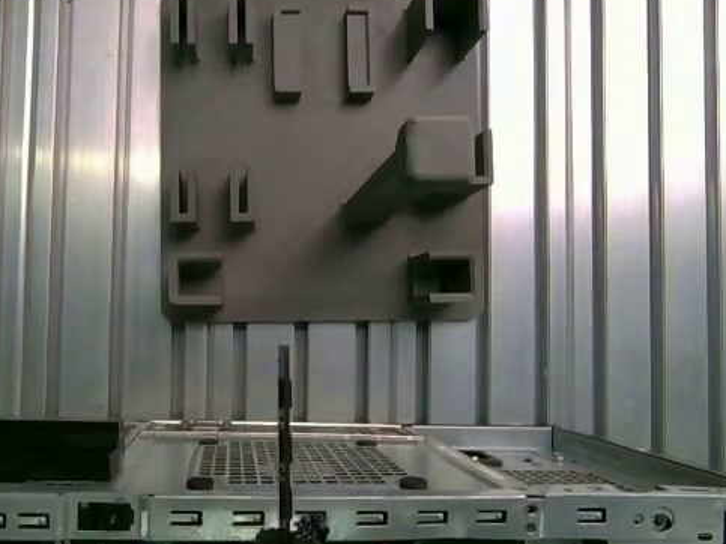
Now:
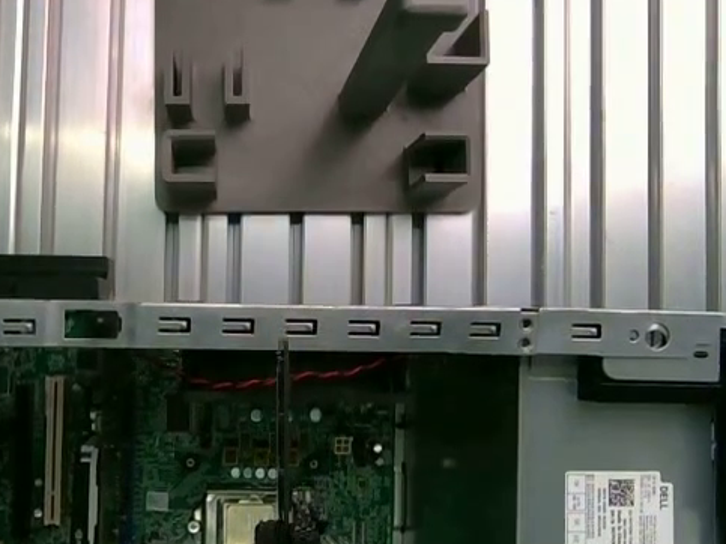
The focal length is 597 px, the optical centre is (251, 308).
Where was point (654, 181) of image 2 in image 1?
[656, 285]
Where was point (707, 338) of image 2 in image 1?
[711, 521]
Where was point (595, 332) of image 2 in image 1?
[600, 516]
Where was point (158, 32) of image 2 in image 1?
[164, 142]
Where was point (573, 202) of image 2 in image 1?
[576, 308]
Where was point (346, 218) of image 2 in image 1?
[351, 325]
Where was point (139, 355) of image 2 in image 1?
hidden
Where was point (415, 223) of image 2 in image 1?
[419, 328]
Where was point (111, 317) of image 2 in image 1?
[124, 510]
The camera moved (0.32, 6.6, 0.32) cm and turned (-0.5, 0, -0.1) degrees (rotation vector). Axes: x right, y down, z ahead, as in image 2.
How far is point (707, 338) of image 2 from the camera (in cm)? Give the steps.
Match in image 1: (711, 521)
Lens distortion: small
Without the rotation = (711, 521) rotated by (0.5, 0, 0.1) degrees = (709, 516)
Shift in y = 516 - 338 = 178 px
Pixels from centre = 516 - 308 = 208 px
Depth = (focal length · move down - pixels from centre · move ahead) / shift = (597 · 6.6 - 208 · 0.32) / 178 = (3940.2 - 66.56) / 178 = 3873.64 / 178 = 21.8 cm
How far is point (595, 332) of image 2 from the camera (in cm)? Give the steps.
Match in image 1: (600, 516)
Lens distortion: small
Without the rotation = (600, 516) rotated by (0.5, 0, 0.1) degrees = (599, 511)
Shift in y = 511 - 332 = 179 px
Pixels from centre = 511 - 308 = 203 px
Depth = (focal length · move down - pixels from centre · move ahead) / shift = (597 · 6.6 - 203 · 0.32) / 179 = (3940.2 - 64.96) / 179 = 3875.24 / 179 = 21.6 cm
